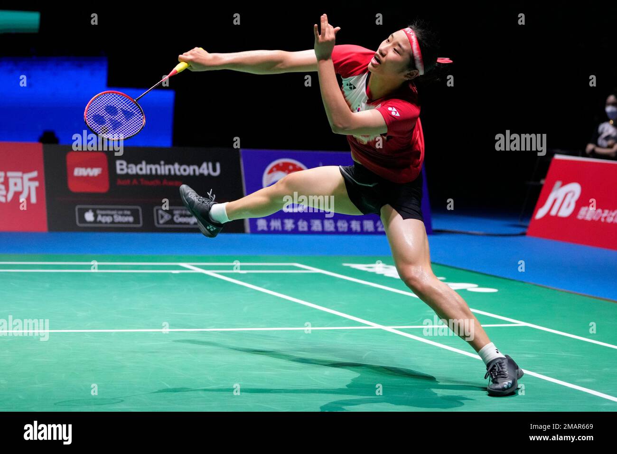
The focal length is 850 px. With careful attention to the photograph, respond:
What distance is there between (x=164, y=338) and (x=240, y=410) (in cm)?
168

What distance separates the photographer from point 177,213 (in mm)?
11062

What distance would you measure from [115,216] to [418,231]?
699cm

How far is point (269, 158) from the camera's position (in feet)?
37.0

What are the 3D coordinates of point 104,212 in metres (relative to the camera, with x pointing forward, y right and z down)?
(10.84, -2.59, -0.18)

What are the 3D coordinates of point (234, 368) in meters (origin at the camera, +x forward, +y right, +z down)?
(4.84, -0.42, 0.81)

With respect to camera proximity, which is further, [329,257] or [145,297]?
[329,257]

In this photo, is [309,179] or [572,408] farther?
[309,179]

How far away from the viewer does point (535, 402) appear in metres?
4.31

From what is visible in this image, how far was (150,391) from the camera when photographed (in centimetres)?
429

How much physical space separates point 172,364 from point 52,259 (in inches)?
167

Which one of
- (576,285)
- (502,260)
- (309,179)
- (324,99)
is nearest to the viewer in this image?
(324,99)

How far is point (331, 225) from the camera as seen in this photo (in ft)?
38.3

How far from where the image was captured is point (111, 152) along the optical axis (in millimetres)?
10758

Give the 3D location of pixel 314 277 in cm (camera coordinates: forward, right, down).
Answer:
(819, 6, 49)

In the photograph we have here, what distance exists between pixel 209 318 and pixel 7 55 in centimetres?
1095

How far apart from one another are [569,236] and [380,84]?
24.5 ft

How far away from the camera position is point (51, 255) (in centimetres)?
898

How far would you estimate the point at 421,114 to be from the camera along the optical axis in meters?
21.0

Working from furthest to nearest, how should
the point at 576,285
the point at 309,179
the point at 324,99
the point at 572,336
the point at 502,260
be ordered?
the point at 502,260
the point at 576,285
the point at 572,336
the point at 309,179
the point at 324,99

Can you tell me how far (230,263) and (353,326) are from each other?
3.01 m

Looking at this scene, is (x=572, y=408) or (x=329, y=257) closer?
(x=572, y=408)

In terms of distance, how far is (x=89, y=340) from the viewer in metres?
5.39
